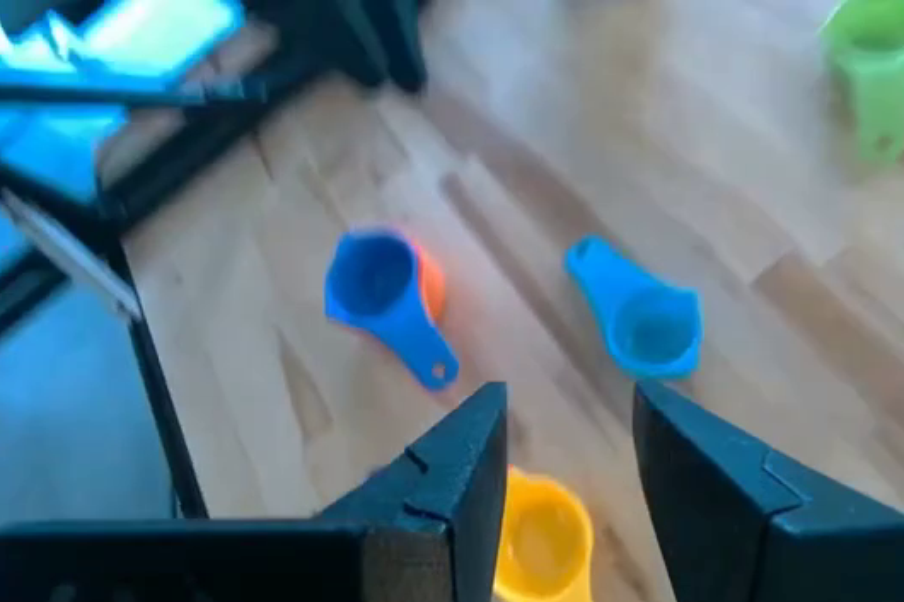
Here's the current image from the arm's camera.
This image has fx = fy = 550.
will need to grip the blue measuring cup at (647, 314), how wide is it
59 millimetres
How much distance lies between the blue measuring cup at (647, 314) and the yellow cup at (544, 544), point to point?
168 millimetres
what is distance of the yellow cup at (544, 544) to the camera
363 millimetres
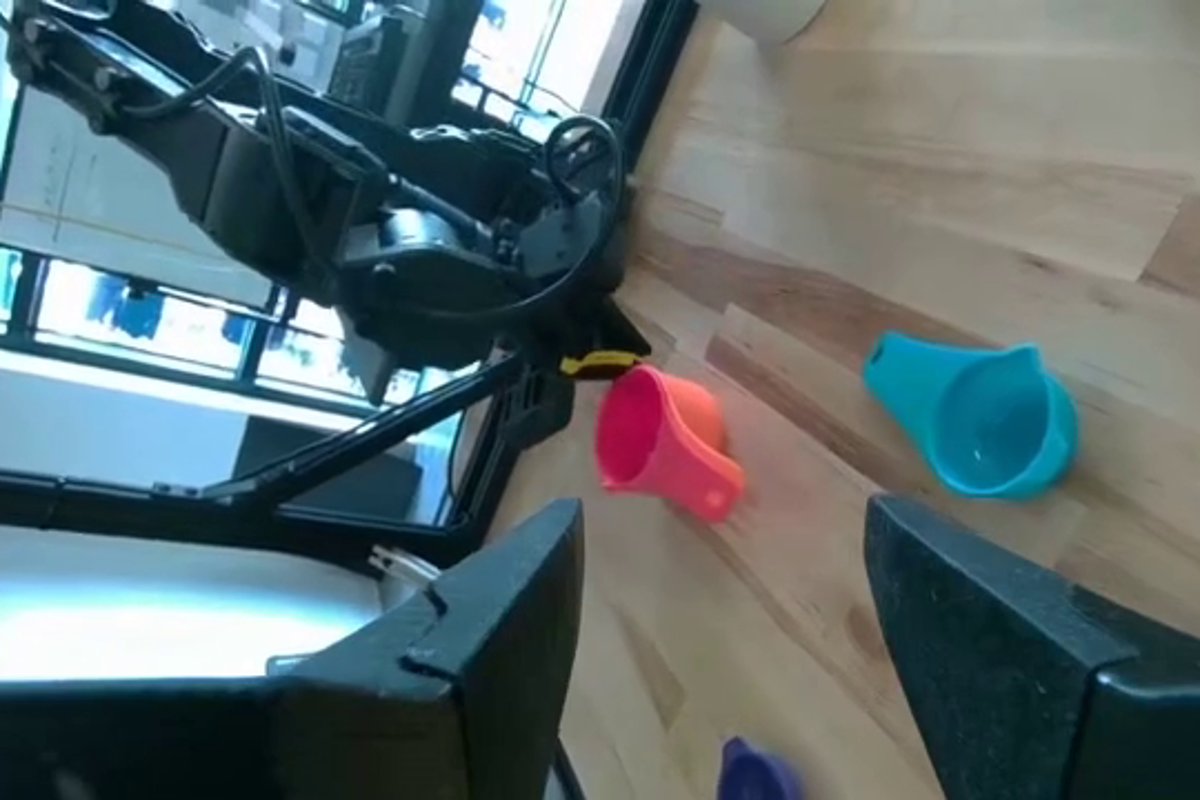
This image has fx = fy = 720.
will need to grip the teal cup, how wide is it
85 millimetres
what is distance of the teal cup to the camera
312 millimetres
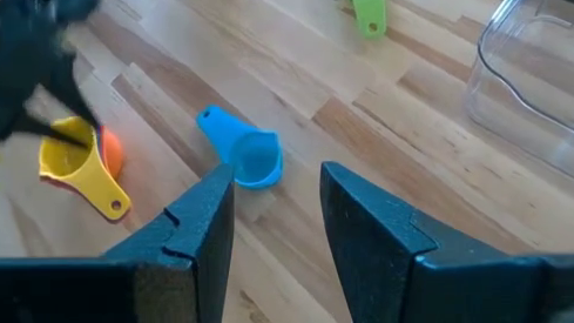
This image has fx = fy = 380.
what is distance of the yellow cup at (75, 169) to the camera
430 millimetres
